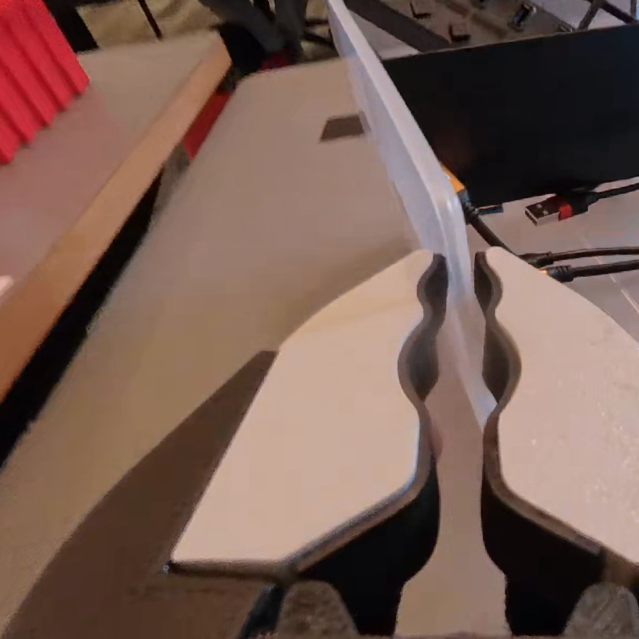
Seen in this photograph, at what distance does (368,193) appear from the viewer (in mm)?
451

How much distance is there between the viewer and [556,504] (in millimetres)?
66

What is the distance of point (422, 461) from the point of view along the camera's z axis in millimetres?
75

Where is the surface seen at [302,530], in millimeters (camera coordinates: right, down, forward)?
(-1, 25, 70)

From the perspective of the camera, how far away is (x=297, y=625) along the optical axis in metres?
0.061

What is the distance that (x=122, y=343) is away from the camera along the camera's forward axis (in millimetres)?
411

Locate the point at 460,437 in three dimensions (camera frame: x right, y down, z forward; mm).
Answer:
(71, 58, 273)

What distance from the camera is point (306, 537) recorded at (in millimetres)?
70

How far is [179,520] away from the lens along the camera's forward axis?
0.075 metres

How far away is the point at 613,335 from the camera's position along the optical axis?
89mm

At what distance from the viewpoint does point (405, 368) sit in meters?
0.092
